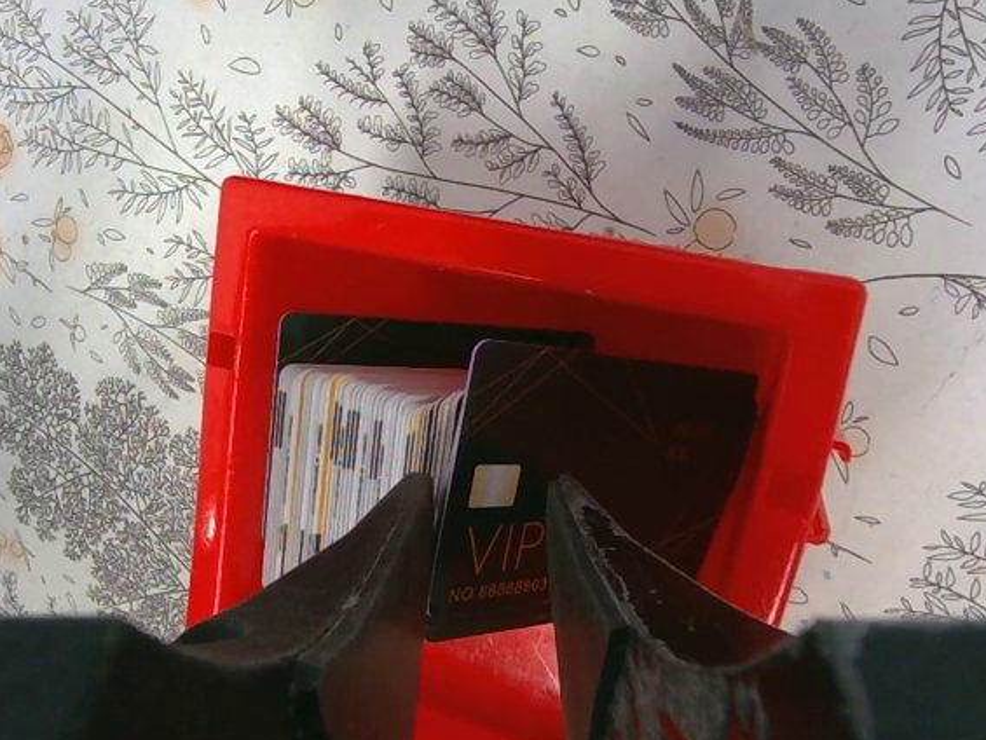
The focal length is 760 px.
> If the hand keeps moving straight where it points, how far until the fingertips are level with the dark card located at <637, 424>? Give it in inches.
about 0.6 inches
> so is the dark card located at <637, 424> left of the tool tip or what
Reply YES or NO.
NO
